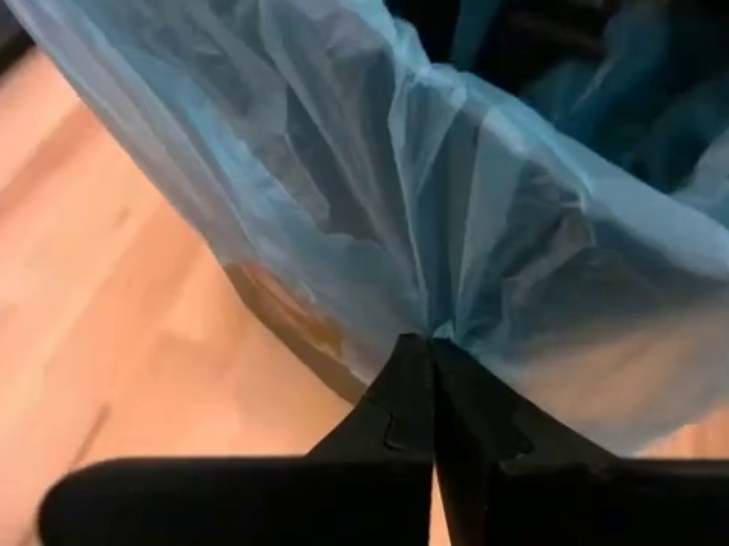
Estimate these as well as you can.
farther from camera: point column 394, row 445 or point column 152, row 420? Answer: point column 152, row 420
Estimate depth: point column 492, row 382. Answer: around 8.0 centimeters
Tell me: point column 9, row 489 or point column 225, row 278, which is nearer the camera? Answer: point column 9, row 489
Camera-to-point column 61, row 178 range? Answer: around 31.6 centimeters
